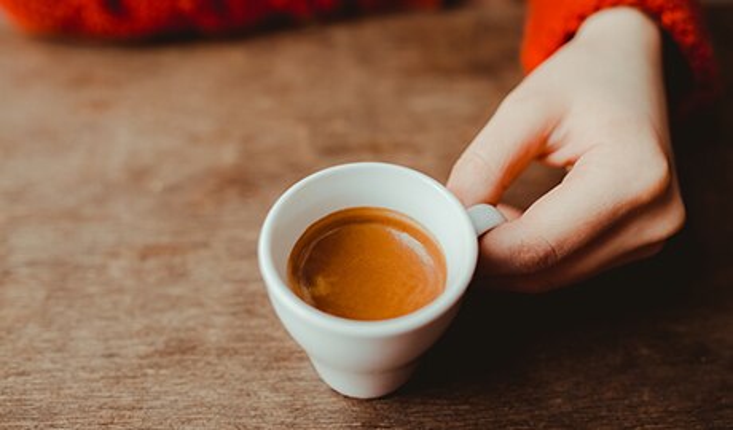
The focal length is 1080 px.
1. Do you know how wide the white espresso cup seen at (x=376, y=338) is (centimeters)? Answer in JSON.
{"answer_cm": 6.6}
2. narrower than 10 cm, the cup rim seen at (x=367, y=325)? Answer in JSON.
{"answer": true}
3. What's the biggest dimension of the coffee seen at (x=367, y=265) (centimeters)? Answer in JSON.
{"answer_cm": 5.3}
